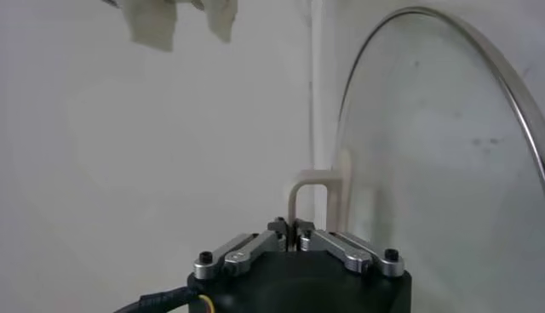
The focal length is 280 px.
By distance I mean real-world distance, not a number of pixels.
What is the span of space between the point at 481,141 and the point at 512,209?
2.9cm

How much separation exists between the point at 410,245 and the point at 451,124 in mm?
86

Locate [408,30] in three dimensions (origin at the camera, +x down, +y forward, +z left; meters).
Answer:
(-0.079, 0.171, -0.082)

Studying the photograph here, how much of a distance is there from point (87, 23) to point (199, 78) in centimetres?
23.4

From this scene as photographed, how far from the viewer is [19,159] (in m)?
0.58

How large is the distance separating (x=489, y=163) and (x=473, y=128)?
0.02m

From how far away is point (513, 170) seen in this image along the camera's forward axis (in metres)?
0.10

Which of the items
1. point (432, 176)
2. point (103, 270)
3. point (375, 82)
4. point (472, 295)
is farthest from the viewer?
point (103, 270)

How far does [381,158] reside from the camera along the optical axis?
22.1 cm

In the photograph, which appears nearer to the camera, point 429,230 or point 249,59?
point 429,230

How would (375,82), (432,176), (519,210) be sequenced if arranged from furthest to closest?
(375,82)
(432,176)
(519,210)

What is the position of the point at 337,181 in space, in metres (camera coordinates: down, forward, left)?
(0.019, 0.236, -0.053)

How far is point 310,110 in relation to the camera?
57.0cm

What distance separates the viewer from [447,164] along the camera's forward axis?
0.14m

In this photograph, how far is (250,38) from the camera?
1.792 ft

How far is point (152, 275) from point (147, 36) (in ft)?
1.86

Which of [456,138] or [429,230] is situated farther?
[429,230]

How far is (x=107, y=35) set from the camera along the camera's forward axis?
21.13 inches

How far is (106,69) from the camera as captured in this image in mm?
549

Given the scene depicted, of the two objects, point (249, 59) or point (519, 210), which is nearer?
point (519, 210)

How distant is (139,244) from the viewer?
616mm

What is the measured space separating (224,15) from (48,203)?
622 millimetres

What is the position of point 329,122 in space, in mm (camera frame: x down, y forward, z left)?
(-53, 411, -80)
